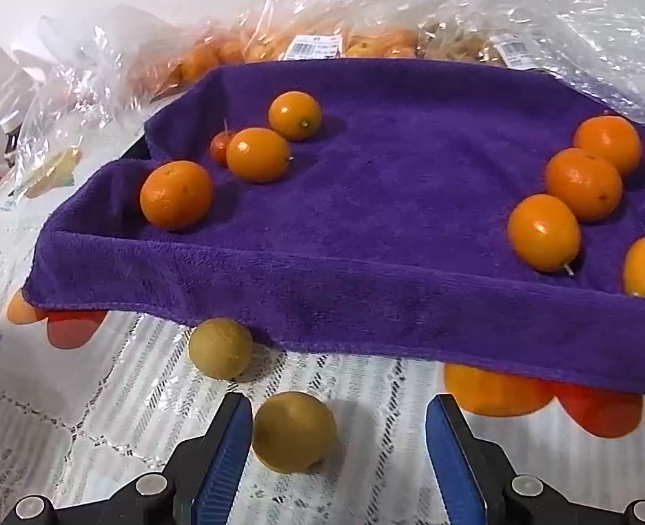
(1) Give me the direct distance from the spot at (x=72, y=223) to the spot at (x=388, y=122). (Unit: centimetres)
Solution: 20.6 cm
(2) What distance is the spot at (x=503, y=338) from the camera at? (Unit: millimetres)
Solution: 136 mm
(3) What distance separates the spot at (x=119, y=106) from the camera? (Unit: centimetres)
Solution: 33.8 cm
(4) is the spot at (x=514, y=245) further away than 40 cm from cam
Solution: no
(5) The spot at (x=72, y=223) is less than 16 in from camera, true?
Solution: yes
